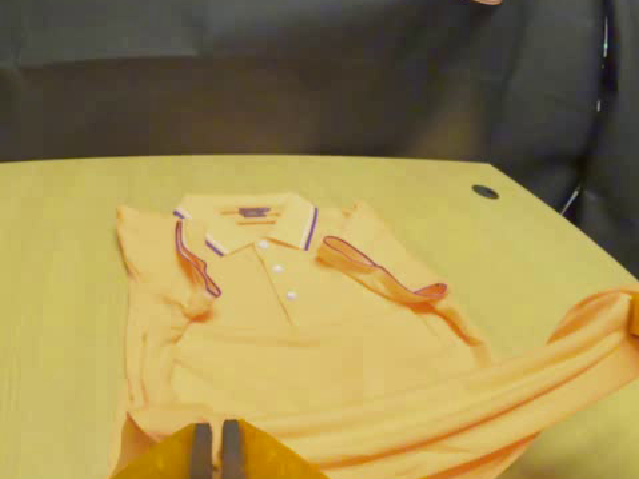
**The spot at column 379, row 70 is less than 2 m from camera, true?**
yes

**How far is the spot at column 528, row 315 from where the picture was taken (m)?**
0.463 m

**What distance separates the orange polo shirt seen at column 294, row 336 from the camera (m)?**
0.372 m

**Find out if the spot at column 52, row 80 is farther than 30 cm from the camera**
yes

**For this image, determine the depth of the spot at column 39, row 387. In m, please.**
0.264 m

